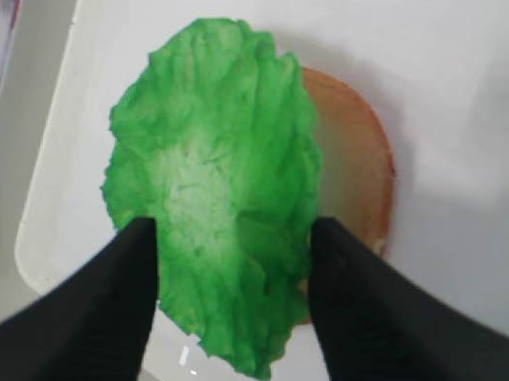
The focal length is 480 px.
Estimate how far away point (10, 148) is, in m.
0.233
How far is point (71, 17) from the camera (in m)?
0.228
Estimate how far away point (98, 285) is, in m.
0.084
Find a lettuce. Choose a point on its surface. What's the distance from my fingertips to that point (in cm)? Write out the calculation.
Where the fingertips would meet: pixel (232, 248), depth ~ 12.2 cm
Lettuce: pixel (217, 155), depth ~ 11.5 cm
Forward = object depth - fingertip depth = 11.5 - 12.2 = -0.7 cm
Right of the fingertips ~ -0.4 cm
Down from the fingertips ~ -2.4 cm
Total distance = sqrt(forward**2 + right**2 + down**2) = sqrt((-0.7)**2 + (-0.4)**2 + (-2.4)**2) = 2.5 cm
